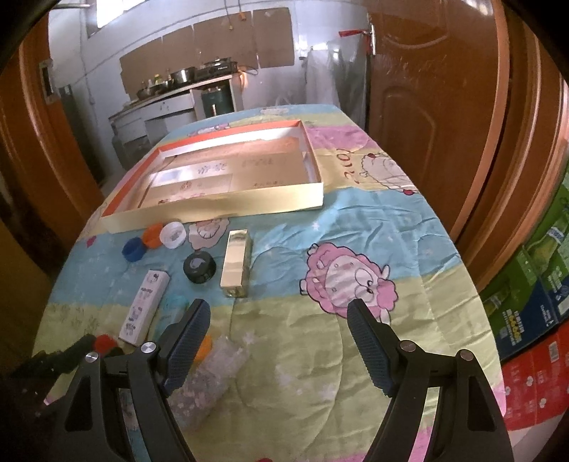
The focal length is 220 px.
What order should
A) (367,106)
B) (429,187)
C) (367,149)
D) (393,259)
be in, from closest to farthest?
(393,259), (367,149), (429,187), (367,106)

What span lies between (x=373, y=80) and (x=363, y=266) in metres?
1.113

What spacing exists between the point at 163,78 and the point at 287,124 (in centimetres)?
216.3

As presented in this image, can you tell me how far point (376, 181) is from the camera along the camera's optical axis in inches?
10.36

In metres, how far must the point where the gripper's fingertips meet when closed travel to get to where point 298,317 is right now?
0.033

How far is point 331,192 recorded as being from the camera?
246mm

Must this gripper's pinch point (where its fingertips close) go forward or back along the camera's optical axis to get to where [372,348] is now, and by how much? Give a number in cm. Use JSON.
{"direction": "back", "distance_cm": 5.3}

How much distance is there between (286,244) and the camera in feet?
0.662

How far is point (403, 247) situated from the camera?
18.7 cm

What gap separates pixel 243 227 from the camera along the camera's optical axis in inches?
8.82

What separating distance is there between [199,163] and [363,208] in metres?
0.272

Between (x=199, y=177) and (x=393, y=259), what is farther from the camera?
(x=199, y=177)

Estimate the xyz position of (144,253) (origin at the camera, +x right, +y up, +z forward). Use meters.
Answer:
(-0.156, -0.011, 0.217)

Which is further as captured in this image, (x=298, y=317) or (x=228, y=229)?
(x=228, y=229)

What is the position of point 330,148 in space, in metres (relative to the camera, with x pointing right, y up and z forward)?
(0.084, 0.159, 0.337)

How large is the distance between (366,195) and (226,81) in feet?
5.612

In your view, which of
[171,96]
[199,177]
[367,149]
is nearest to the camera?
[199,177]

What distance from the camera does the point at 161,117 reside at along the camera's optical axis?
5.120 feet

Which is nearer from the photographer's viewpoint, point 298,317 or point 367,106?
point 298,317

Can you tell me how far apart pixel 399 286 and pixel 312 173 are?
0.573 ft

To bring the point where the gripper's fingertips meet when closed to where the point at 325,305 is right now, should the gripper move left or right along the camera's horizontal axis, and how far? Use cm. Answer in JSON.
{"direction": "right", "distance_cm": 3.2}

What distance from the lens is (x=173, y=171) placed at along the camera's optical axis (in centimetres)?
32.5

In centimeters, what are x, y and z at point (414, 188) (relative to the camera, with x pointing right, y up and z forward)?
(17.9, 7.4, 24.9)

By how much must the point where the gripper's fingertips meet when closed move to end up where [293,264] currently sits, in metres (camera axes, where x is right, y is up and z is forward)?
(0.010, 0.018, 0.057)

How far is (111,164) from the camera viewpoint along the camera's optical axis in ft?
6.680

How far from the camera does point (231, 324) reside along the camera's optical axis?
0.156 metres

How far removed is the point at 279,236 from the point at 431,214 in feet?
0.597
